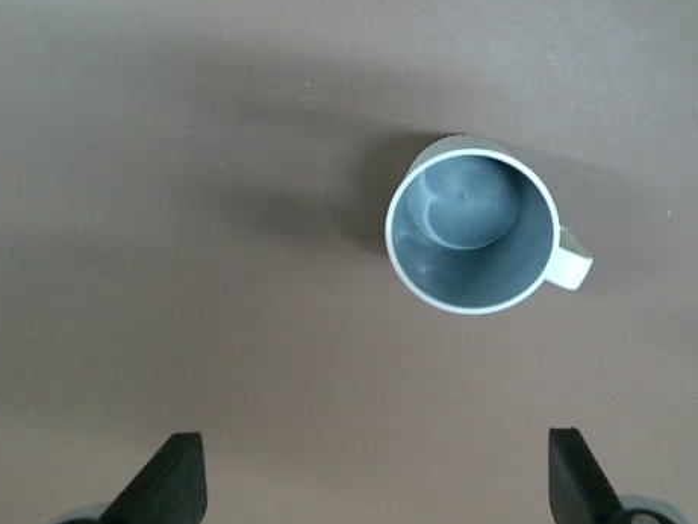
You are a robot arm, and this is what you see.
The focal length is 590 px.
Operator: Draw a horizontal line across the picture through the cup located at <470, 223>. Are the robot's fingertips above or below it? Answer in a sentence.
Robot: In the picture, the robot's fingertips are below the cup located at <470, 223>.
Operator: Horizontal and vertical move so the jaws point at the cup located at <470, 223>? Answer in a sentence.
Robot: To point right at the cup located at <470, 223>, I need to shift 46 mm right and 36 mm up.
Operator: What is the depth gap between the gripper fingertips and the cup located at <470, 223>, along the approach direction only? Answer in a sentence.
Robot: The forward distance from the fingertips along the gripper's pointing direction to the cup located at <470, 223> is 212 mm.
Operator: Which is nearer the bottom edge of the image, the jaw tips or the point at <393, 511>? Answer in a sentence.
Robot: The point at <393, 511> is closer to the bottom edge than the jaw tips.
